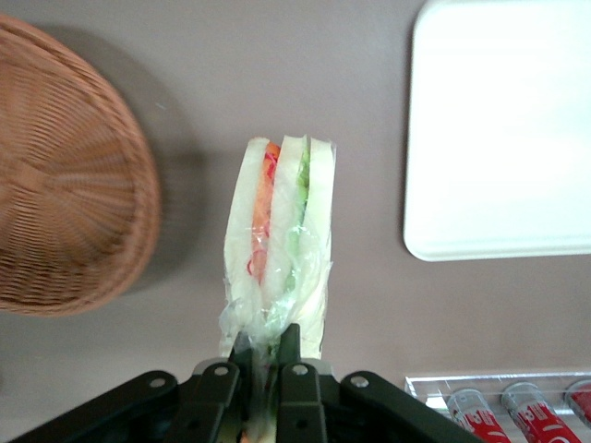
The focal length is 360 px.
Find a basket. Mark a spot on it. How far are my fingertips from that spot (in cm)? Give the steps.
Where the fingertips would meet: at (271, 341), depth ≈ 16.3 cm
Basket: at (65, 185), depth ≈ 37.4 cm
Ahead = object depth - fingertip depth = 37.4 - 16.3 = 21.1 cm
Right of the fingertips ≈ -23.3 cm
Down from the fingertips ≈ -9.6 cm
Total distance = √(ahead² + right² + down²) = √(21.1² + (-23.3)² + (-9.6)²) = 32.9 cm
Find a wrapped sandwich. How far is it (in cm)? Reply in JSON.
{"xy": [282, 240], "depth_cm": 14.5}
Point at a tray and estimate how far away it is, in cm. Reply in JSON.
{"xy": [503, 129], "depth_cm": 36.4}
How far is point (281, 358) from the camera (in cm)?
12.7
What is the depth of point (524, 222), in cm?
40.2
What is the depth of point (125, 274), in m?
0.367
